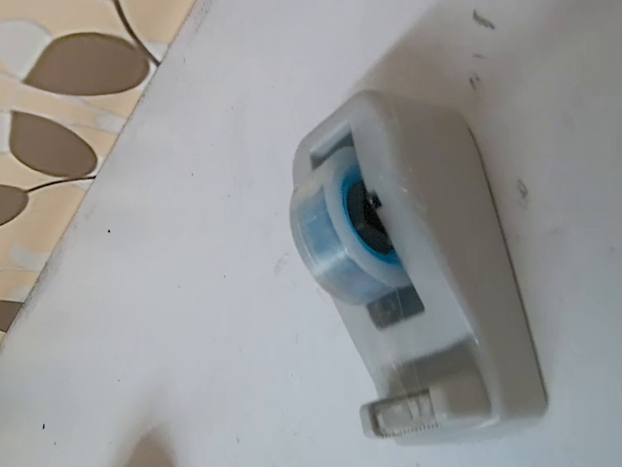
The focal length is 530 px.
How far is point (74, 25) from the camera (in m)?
0.420
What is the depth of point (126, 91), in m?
0.486
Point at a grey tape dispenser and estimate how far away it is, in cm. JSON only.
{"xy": [421, 273], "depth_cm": 17.2}
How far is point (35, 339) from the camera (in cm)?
61.3
